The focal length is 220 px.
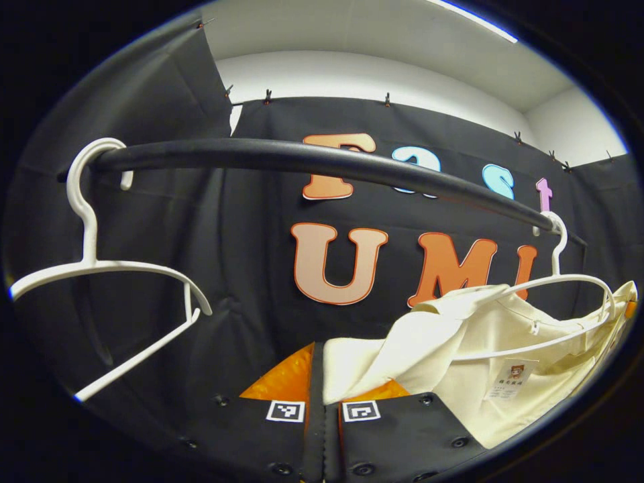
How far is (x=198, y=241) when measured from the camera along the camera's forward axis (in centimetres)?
58.6

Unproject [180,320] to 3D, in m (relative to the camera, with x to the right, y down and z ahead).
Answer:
(-0.409, 0.258, 0.479)

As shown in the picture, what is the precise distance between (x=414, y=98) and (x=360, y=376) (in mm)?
1260

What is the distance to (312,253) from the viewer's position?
29.18 inches

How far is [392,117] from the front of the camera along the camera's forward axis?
787mm

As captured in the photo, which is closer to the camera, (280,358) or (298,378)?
(298,378)

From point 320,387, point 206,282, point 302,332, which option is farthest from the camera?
point 302,332

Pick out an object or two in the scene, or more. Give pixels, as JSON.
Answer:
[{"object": "square black-and-white marker", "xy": [286, 410]}, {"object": "cream shirt", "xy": [473, 367]}, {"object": "black rail", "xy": [312, 161]}, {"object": "empty hanger", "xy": [97, 267]}, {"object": "white hanger", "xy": [558, 255]}]

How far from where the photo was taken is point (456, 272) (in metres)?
0.636

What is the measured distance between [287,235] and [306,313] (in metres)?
0.332

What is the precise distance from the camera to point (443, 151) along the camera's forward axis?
740mm

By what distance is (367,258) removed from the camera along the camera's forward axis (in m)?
0.715

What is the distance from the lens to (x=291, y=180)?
2.541 ft

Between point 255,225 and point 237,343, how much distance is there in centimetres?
51.5

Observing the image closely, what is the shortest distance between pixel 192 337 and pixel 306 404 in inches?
25.83

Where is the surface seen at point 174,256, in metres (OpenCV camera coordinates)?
(-0.408, 0.046, 0.490)

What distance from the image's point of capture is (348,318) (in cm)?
72.2
